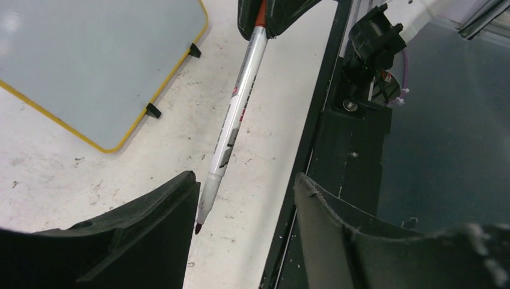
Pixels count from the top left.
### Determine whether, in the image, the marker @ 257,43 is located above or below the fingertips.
Above.

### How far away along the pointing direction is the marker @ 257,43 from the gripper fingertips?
6.2 cm.

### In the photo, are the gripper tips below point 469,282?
No.

